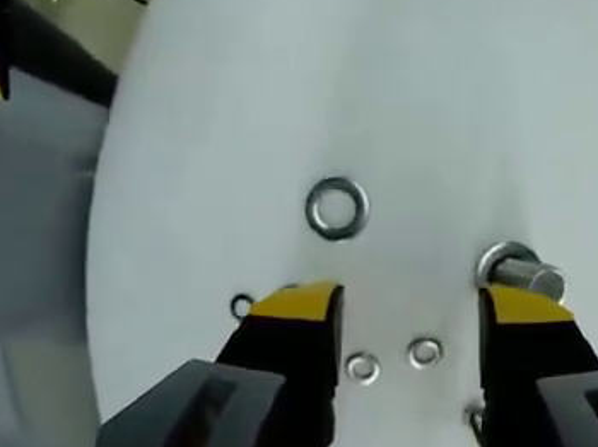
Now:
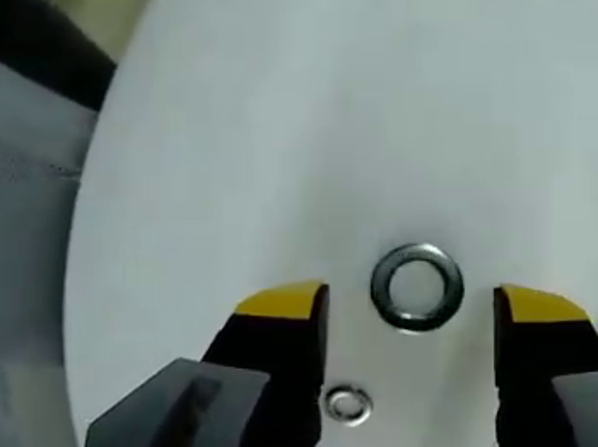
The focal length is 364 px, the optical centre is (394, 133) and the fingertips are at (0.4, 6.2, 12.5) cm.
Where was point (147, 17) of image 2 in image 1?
[143, 34]
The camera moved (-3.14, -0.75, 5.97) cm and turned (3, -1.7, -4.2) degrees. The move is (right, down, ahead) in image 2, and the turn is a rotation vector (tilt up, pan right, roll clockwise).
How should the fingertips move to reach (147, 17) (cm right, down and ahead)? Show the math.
Match in image 1: (143, 34)
Lens distortion: too large to triangulate
Depth by eye ≈ 17.9 cm
Right of the camera ≈ -15.3 cm
Down from the camera ≈ -7.1 cm
Offset = (right, down, depth) − fingertips = (-15.3, -7.1, 17.9) − (0.4, 6.2, 12.5) = (-15.7, -13.3, 5.4) cm
Would the fingertips close on that exact spot? no
